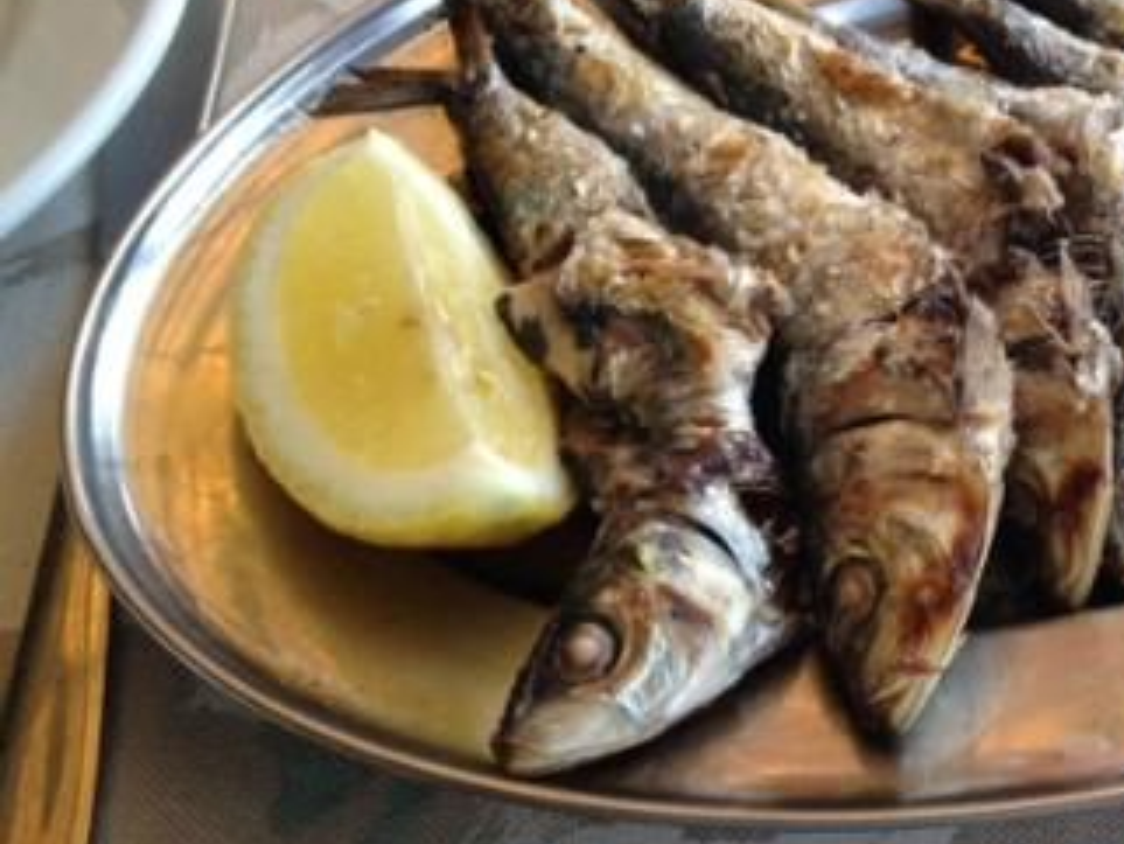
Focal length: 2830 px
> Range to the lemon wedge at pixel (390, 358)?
Looks like 455 mm.
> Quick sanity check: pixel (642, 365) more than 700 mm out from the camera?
no
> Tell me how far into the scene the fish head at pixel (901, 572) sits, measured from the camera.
Close to 420 mm.
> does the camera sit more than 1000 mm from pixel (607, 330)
no
